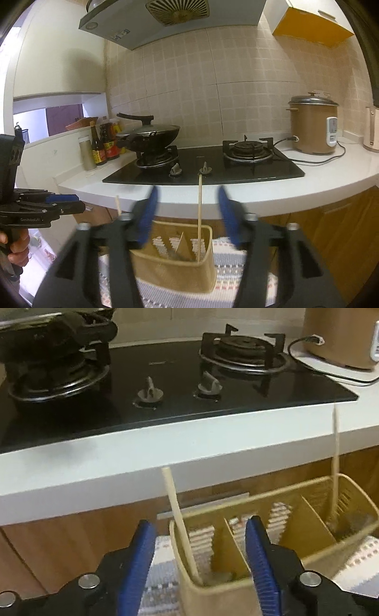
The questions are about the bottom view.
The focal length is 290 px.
Which of the two, the point at (361, 570) or the beige utensil holder near (224, 604), is further from the camera?
Answer:
The point at (361, 570).
6 inches: is the point at (246, 505) farther than that from the camera? Answer yes or no.
Answer:
Yes.
The point at (285, 513) or the point at (297, 450): which one is farther away from the camera?
Answer:
The point at (297, 450).
How far is the point at (14, 352) from where the picture was taken?
Answer:
14.9 inches.
If I'm looking through this camera, how far away is the point at (85, 583)?
Answer:
3.0 inches.
Camera-to-point at (370, 572) range?
Answer:
12.5 inches.
